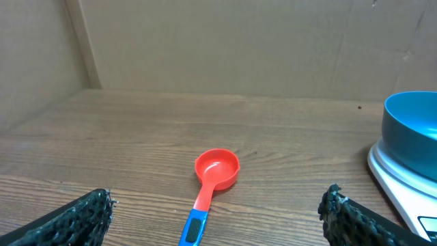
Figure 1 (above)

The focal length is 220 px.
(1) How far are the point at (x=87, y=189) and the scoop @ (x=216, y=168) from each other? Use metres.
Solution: 0.194 m
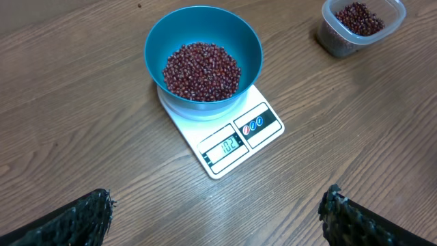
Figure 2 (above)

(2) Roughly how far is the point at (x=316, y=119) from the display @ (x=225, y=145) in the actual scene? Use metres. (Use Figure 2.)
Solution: 0.182 m
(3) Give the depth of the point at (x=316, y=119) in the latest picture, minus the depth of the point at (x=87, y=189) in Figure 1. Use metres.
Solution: 0.078 m
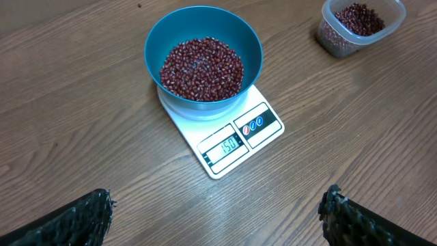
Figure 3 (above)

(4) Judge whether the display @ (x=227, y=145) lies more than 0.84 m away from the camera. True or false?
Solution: false
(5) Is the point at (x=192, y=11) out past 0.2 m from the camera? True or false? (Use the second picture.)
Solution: true
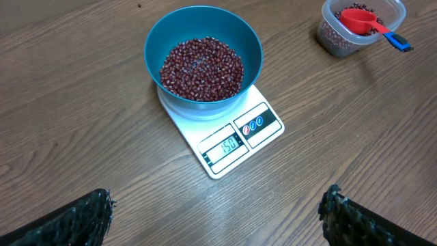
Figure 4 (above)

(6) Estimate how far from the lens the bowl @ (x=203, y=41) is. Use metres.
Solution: 0.375 m
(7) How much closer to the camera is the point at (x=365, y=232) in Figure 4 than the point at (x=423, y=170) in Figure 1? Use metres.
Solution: 0.195 m
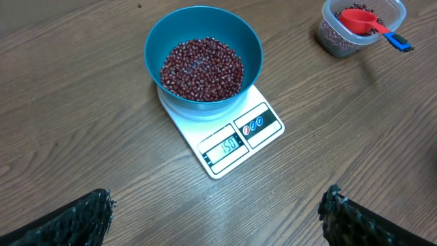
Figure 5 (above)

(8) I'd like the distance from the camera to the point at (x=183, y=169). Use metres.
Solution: 0.349 m
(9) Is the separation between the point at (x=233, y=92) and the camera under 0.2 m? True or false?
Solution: false
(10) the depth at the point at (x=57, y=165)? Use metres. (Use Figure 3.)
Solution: 0.333 m
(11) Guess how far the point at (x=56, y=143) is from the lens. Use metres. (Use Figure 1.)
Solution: 0.433 m
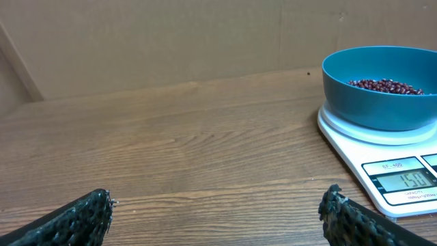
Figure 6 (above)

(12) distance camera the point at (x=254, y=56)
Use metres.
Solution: 0.564 m
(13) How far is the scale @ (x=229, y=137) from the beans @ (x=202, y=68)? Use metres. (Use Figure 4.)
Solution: 0.118 m
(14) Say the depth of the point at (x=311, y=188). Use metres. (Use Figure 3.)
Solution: 0.359 m
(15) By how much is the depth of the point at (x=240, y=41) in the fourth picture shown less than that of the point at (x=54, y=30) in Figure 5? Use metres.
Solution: 0.063 m
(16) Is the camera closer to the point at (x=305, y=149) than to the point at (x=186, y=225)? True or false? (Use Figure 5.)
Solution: false
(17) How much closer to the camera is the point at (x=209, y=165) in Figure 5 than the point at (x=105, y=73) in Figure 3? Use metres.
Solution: 0.060 m
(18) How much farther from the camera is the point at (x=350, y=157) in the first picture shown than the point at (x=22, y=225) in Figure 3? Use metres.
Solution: 0.073 m
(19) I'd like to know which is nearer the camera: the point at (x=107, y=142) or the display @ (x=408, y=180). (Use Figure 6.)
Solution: the display @ (x=408, y=180)
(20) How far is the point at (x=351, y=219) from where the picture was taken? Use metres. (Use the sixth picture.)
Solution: 0.078 m
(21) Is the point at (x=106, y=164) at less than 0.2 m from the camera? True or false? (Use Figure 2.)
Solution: false
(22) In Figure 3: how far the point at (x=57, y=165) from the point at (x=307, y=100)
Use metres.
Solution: 0.433 m
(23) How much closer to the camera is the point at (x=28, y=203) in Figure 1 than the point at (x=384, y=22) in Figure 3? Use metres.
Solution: 0.148 m
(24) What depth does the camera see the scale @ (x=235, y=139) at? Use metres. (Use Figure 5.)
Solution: 0.356 m
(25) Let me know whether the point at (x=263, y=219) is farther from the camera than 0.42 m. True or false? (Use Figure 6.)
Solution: false
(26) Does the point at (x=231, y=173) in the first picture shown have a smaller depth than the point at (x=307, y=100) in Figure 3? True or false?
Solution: true
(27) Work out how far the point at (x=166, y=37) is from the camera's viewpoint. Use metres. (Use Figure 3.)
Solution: 0.343 m
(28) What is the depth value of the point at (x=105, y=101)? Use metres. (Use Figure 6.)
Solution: 0.556 m
